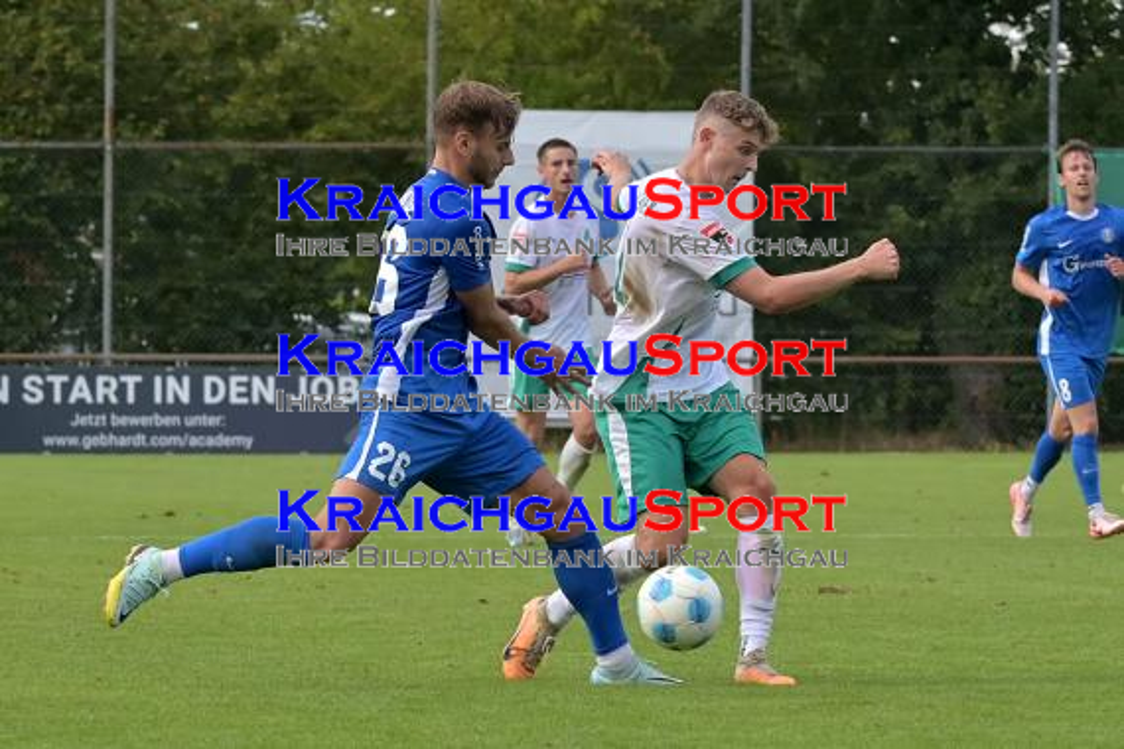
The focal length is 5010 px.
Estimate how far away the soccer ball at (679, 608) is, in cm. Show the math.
Opposite edges: (636, 608), (723, 608)
True span ~ 27.8 cm
Apparent span = 723 - 636 = 87 px
Depth = focal length * true span / apparent span = 5010 * 27.8 / 87 = 1600.9 cm
